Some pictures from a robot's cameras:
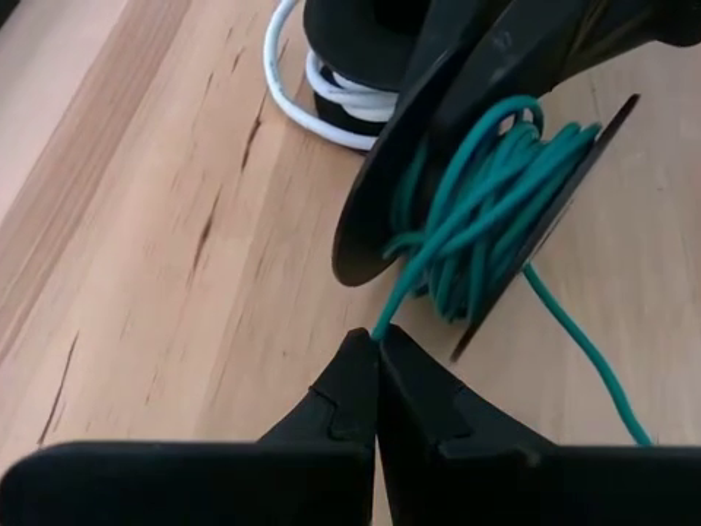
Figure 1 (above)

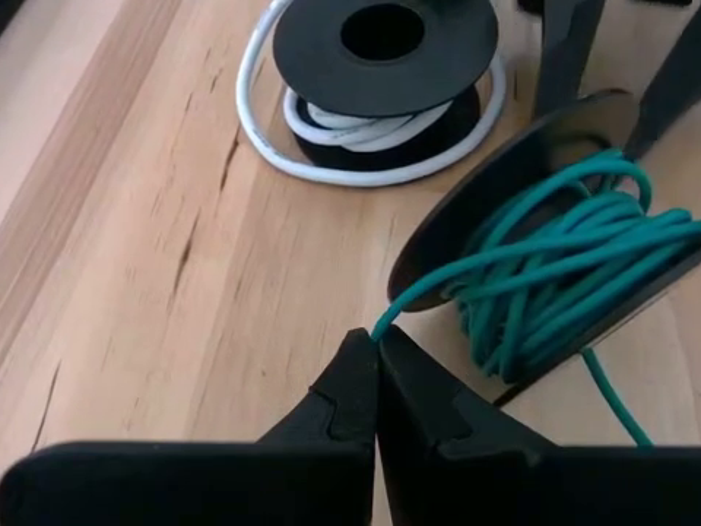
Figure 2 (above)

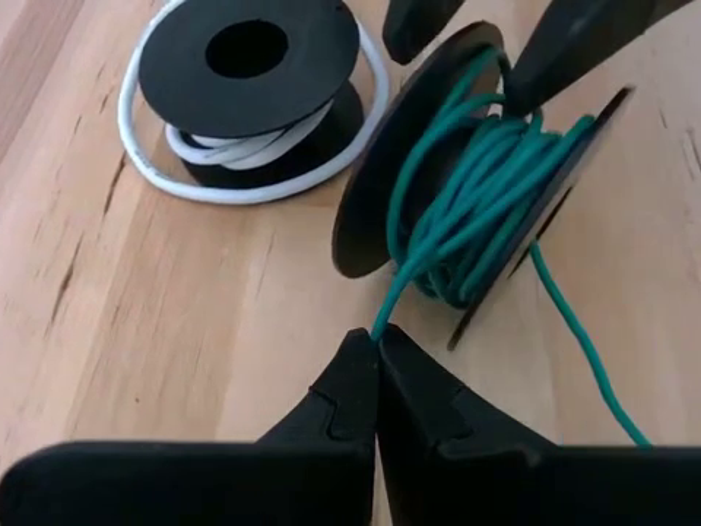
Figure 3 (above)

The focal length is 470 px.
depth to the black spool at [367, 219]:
11.0cm
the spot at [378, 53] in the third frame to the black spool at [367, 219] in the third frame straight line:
9.9cm
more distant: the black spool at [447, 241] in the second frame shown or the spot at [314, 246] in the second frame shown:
The spot at [314, 246] in the second frame shown
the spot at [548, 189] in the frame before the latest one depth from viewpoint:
10.1cm
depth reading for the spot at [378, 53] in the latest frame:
18.0cm
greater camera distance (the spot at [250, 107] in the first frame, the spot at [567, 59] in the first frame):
The spot at [250, 107] in the first frame
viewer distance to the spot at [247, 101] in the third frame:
13.3cm
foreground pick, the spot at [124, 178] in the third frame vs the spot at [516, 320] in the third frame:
The spot at [516, 320] in the third frame
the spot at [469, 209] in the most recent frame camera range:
10.1cm
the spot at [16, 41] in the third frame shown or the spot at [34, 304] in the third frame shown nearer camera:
The spot at [34, 304] in the third frame shown
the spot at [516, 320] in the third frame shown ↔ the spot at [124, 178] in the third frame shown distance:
13.8cm
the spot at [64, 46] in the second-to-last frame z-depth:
20.2cm
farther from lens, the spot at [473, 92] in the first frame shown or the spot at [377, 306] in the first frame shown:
The spot at [377, 306] in the first frame shown
